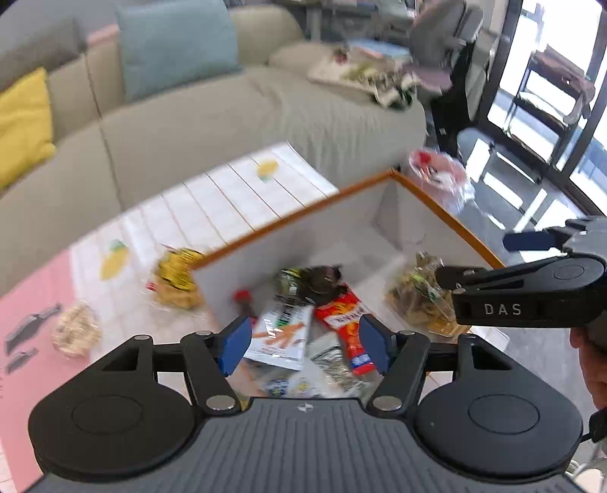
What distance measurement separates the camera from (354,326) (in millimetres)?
301

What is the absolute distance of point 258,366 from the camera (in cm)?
28.0

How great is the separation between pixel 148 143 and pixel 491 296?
0.723 m

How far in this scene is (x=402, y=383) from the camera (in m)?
0.067

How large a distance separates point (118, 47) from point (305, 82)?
75.2cm

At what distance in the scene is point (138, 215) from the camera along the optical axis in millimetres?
443

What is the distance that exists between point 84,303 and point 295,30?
1367 mm

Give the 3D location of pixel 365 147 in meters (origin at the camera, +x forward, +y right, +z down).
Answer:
(0.793, 0.181, -0.316)

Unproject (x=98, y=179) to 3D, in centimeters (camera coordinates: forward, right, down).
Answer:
(51.4, -48.3, -17.2)

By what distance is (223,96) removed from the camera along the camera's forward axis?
0.712 metres

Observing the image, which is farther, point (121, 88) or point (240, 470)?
point (121, 88)

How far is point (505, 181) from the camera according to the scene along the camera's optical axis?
156.0 cm

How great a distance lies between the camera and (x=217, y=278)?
0.965 ft

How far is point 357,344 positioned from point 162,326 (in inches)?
9.60

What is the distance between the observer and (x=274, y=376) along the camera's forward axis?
0.867 feet

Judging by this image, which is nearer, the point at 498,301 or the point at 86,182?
the point at 498,301

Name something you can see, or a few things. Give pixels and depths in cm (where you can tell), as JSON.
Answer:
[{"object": "round cracker pack", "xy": [76, 330], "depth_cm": 28.2}, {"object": "dark packet", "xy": [323, 283], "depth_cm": 34.2}, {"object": "yellow packet", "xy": [176, 277], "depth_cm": 33.5}, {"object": "red packet", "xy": [343, 311], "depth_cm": 32.2}, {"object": "pink mat", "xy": [34, 303]}]
